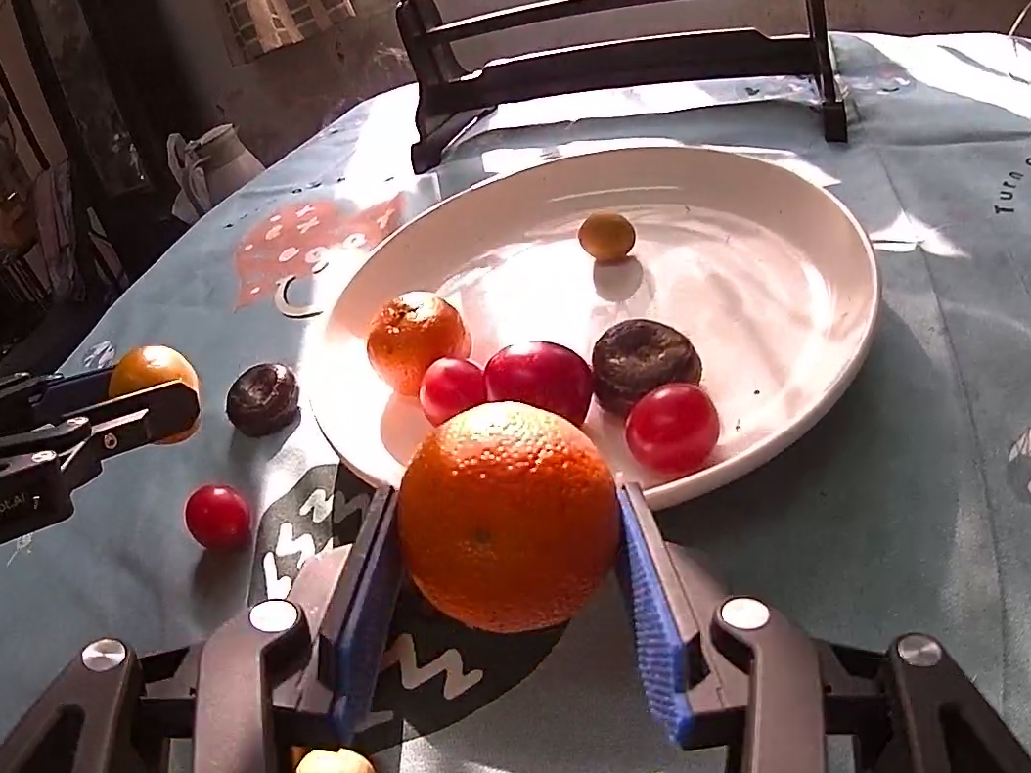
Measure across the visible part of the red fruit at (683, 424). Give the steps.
Physical size ~ 3.1 cm
Edges: (631, 451), (715, 409)
Size in the image = sqrt((715 - 631)**2 + (451 - 409)**2) = 94 px
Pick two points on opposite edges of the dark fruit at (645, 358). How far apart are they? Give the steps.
Physical size ~ 3.9 cm
Edges: (595, 382), (688, 339)
Size in the image = sqrt((688 - 595)**2 + (382 - 339)**2) = 102 px
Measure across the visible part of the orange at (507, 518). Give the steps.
Physical size ~ 4.5 cm
Edges: (490, 403), (525, 630)
Size in the image = sqrt((525 - 490)**2 + (630 - 403)**2) = 230 px
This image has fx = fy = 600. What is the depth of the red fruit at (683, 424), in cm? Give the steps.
Depth = focal length * physical size / size in the image = 600 * 3.1 / 94 = 19.8 cm
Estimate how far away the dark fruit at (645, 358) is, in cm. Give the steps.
Depth = focal length * physical size / size in the image = 600 * 3.9 / 102 = 22.9 cm
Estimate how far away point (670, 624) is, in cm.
7.8
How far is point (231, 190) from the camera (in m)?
1.020
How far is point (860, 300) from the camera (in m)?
0.205
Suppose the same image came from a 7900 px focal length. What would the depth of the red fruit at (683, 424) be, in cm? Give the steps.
Depth = focal length * physical size / size in the image = 7900 * 3.1 / 94 = 260.5 cm
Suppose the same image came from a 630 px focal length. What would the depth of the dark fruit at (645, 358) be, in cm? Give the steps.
Depth = focal length * physical size / size in the image = 630 * 3.9 / 102 = 24.1 cm
